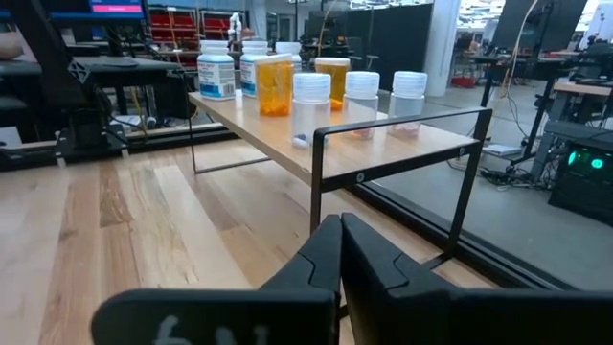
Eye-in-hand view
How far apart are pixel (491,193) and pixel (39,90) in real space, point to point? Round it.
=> 2.2 metres.
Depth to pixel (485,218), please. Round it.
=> 1.7 metres.
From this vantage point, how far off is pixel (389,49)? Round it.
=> 3.5 metres.
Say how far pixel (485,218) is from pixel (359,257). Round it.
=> 1.9 metres.
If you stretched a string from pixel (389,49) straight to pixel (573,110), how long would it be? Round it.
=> 2.1 metres.
